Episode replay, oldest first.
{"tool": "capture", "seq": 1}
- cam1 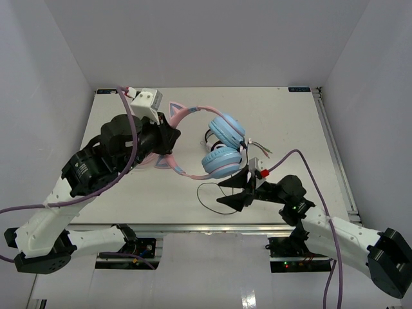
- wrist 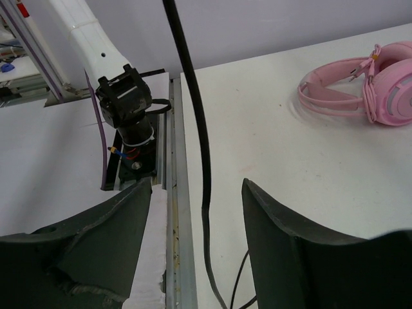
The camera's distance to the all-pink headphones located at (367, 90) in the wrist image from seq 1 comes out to 399mm.
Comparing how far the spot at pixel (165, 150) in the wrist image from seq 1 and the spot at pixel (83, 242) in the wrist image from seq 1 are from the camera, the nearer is the spot at pixel (83, 242) in the wrist image from seq 1.
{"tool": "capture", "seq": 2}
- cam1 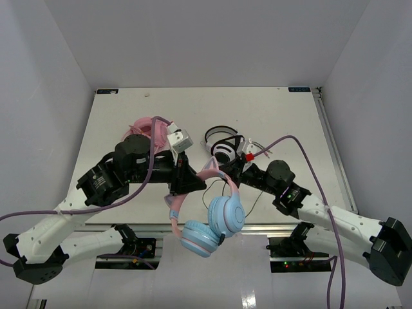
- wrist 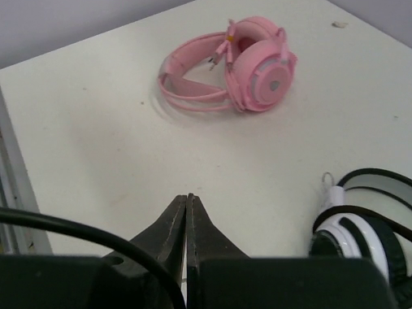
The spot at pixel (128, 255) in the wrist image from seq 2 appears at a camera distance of 76mm.
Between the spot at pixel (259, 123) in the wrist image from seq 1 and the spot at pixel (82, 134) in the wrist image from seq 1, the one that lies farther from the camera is the spot at pixel (82, 134) in the wrist image from seq 1.
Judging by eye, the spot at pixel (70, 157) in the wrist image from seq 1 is 533mm from the camera.
